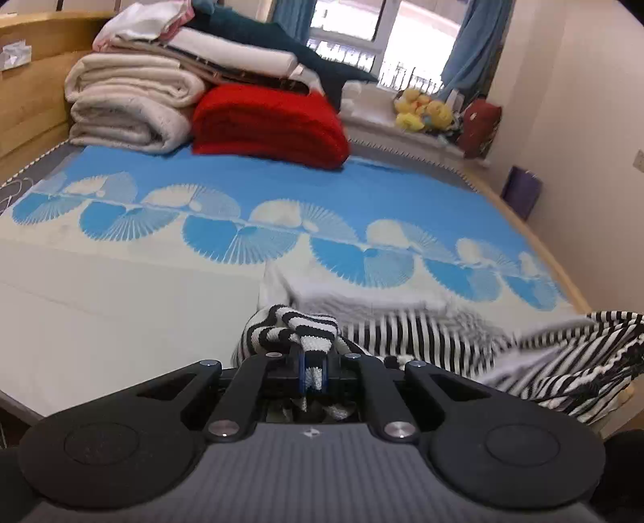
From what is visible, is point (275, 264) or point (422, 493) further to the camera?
point (275, 264)

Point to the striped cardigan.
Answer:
(422, 342)

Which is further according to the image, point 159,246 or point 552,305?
point 552,305

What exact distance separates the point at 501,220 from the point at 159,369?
132.6 cm

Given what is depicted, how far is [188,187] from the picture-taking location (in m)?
0.752

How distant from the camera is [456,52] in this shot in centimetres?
150.5

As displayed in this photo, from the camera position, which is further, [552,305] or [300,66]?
[300,66]

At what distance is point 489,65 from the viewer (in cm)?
141.3

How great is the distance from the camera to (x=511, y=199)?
1.341m

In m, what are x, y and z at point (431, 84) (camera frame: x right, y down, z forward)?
(0.859, -1.406, 1.802)

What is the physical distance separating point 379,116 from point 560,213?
1120 mm

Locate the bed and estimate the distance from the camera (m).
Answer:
(120, 305), 0.425 m

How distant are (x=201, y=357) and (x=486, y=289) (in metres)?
0.695

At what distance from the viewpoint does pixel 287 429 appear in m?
0.060

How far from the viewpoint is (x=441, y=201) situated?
109.3 centimetres

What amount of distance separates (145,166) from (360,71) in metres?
0.828

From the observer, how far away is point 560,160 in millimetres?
1120

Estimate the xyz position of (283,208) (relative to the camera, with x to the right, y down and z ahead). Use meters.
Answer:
(-0.090, -0.165, 0.775)

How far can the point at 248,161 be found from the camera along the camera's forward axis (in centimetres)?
95.1
